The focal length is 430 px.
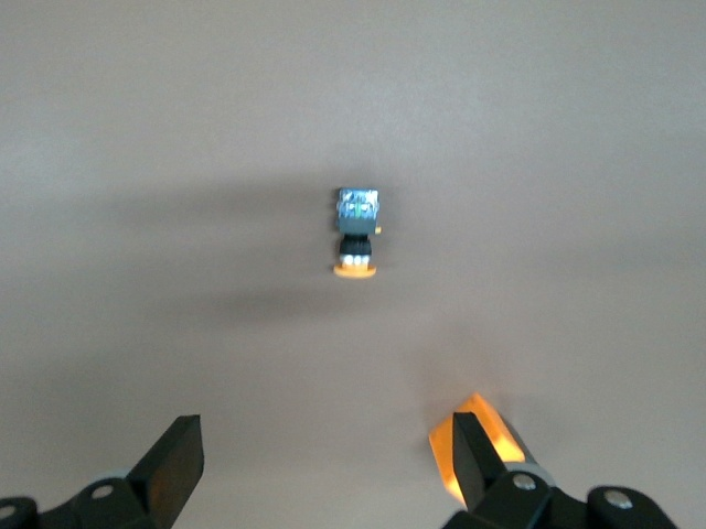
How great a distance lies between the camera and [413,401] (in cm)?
45.1

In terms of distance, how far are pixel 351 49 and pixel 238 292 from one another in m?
0.244

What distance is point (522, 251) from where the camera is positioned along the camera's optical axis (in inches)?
16.41

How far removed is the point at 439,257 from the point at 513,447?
18.8 centimetres

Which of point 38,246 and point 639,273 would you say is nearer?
point 38,246

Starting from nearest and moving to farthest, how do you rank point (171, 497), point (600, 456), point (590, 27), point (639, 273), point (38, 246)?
point (171, 497), point (590, 27), point (38, 246), point (639, 273), point (600, 456)

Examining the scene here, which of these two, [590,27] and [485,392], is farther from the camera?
[485,392]

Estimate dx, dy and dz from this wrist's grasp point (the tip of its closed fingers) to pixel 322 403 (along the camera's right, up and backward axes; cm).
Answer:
(-2.4, -8.5, -28.3)

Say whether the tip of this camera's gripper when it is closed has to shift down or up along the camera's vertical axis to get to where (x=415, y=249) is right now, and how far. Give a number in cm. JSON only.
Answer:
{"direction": "up", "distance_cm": 7.6}

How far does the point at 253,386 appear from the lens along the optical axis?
0.438m

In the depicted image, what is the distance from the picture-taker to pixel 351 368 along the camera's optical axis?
0.438 m

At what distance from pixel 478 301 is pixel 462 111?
18.2 centimetres

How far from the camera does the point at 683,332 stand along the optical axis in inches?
17.54

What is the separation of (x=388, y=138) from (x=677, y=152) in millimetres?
275

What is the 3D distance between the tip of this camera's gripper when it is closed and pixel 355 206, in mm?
242

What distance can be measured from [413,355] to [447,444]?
95mm

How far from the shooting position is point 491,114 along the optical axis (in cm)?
38.4

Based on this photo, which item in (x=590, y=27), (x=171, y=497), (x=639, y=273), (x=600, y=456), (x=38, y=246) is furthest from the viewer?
(x=600, y=456)

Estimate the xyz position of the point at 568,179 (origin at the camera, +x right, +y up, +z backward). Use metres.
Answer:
(0.201, 0.083, -0.402)

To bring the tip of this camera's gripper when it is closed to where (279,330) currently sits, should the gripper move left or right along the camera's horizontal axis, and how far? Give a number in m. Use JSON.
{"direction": "left", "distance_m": 0.065}

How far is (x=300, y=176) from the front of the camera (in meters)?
0.391

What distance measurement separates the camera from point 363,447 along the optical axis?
462 millimetres

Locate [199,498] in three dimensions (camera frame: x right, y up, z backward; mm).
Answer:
(-173, -258, -468)

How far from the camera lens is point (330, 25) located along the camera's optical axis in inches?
14.20

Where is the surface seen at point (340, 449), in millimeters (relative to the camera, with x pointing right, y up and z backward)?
(-17, -198, -461)

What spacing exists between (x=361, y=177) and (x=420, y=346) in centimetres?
18.0

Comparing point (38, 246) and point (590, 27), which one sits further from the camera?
point (38, 246)
